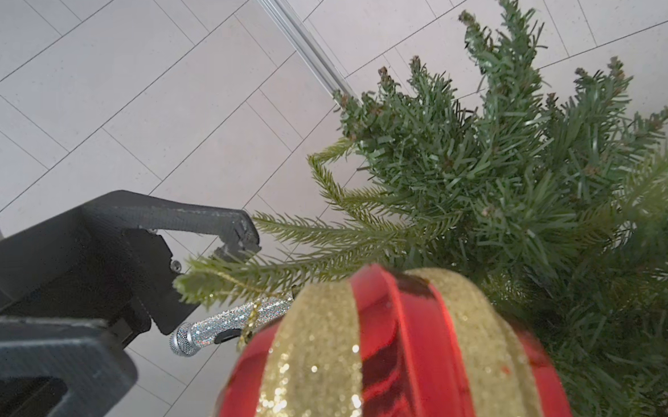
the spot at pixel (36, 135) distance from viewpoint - 68.3 cm
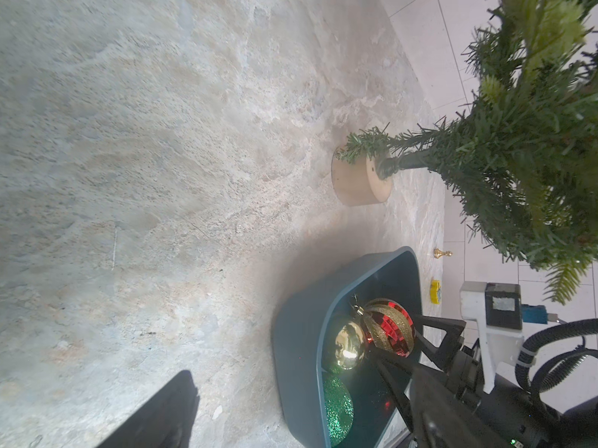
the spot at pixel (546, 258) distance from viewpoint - 18.0 cm
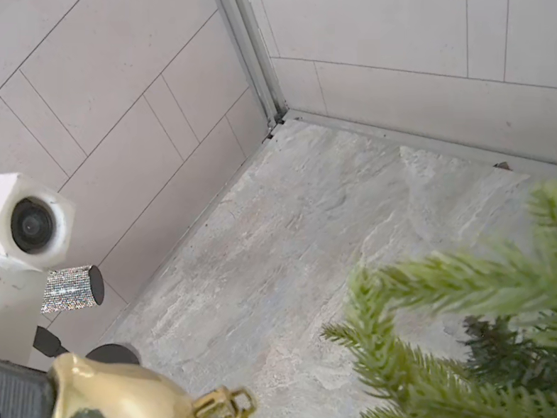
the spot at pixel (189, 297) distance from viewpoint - 65.6 cm
